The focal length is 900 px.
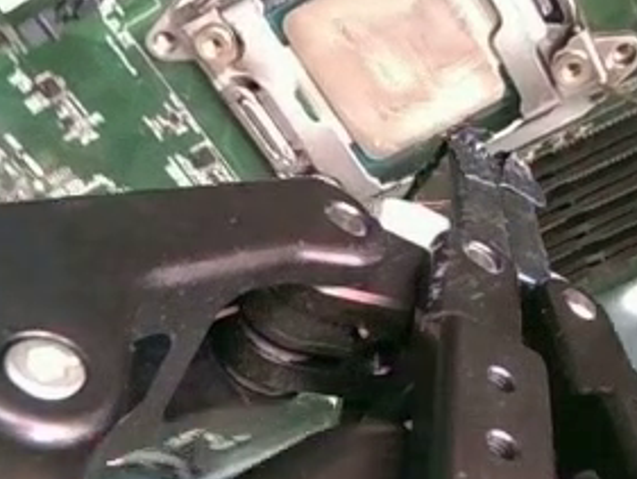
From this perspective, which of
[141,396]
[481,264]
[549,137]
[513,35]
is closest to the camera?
[141,396]

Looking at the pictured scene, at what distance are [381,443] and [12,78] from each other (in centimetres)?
17.6

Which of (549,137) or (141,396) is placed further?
(549,137)

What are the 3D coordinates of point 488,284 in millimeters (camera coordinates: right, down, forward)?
(22, 6, 114)

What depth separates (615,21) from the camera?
0.674 ft

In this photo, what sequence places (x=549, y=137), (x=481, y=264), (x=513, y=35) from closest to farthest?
1. (x=481, y=264)
2. (x=513, y=35)
3. (x=549, y=137)

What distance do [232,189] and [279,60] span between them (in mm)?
112

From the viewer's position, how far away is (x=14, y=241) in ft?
0.273

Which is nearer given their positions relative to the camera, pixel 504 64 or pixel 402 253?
pixel 402 253

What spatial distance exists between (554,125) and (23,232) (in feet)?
0.533

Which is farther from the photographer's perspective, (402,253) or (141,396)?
(402,253)

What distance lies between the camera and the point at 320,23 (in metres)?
0.205

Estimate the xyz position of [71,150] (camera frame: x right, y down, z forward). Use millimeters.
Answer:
(-63, -23, 238)

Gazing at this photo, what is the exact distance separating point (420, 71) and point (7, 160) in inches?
4.34

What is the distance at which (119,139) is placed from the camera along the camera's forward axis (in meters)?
0.235

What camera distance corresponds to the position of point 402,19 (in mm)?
203

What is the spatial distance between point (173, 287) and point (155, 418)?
0.017 metres

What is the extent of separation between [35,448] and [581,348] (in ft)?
0.226

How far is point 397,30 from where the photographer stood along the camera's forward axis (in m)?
0.204

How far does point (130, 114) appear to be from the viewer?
0.231 meters

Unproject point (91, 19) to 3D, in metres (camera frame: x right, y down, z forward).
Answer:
(-0.053, -0.052, 0.218)

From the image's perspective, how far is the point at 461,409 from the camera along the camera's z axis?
0.082 meters

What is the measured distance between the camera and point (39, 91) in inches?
9.05
